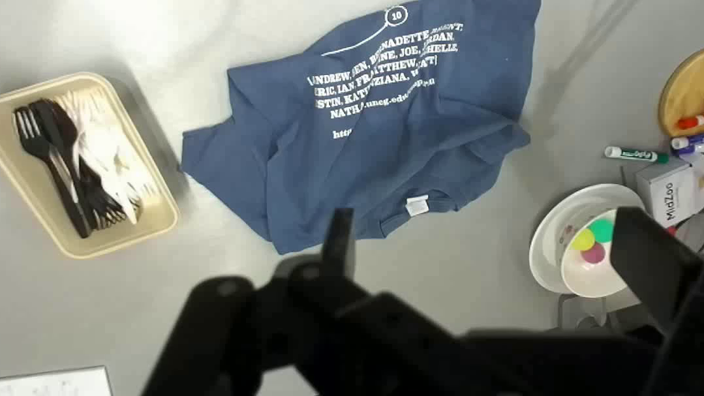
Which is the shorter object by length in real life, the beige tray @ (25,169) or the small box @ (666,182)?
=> the small box
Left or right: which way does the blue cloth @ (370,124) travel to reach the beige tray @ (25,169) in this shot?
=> left
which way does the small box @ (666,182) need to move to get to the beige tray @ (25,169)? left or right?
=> left
